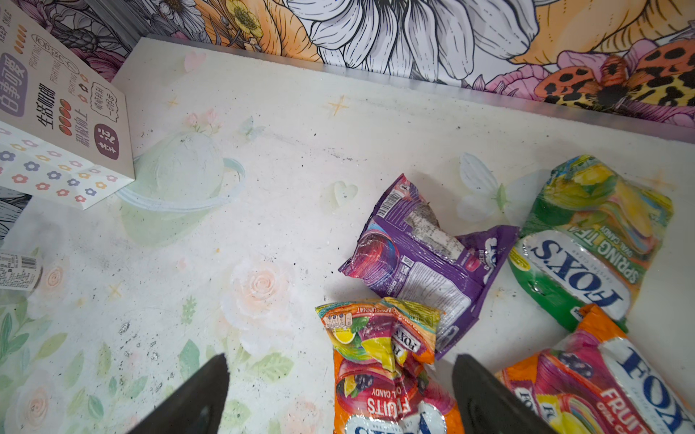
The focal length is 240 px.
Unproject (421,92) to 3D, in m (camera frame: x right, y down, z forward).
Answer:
(0.114, -0.183, 0.345)

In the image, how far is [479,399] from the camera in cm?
7.4

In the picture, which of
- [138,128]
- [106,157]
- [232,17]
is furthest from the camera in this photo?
[138,128]

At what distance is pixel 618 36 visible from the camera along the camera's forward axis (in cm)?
23.6

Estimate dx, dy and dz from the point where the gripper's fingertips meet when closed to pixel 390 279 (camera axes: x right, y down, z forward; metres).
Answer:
(0.054, -0.001, 0.166)

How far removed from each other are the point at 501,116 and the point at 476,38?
91mm

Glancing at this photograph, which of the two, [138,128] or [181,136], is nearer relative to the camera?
[181,136]

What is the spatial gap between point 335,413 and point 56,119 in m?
0.524

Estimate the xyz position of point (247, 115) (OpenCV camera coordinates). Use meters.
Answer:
(-0.156, -0.180, 0.408)

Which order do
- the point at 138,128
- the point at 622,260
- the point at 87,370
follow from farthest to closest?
the point at 138,128
the point at 87,370
the point at 622,260

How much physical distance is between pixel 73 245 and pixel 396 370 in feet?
1.809

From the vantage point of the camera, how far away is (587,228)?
0.668 feet

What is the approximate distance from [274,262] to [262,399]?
14.8 cm

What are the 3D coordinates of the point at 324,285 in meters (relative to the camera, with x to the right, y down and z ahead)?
(-0.020, 0.064, 0.300)

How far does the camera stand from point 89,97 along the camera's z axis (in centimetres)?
41.6

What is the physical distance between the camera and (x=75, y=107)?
1.259 ft

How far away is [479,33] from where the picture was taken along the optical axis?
283mm

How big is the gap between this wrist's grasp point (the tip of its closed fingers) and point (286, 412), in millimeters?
233

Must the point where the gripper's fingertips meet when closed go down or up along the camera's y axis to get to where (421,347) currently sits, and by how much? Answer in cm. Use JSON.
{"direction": "down", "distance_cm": 4.9}

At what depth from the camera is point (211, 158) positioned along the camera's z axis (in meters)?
0.399

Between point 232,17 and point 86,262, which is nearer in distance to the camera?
point 86,262

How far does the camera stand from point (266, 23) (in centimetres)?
40.4

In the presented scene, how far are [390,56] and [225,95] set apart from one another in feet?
0.944

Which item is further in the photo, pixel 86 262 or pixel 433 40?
pixel 86 262

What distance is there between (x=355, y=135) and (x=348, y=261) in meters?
0.178

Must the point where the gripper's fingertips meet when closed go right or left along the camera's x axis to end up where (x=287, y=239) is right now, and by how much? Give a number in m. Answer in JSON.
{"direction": "left", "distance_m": 0.071}

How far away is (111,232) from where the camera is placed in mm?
404
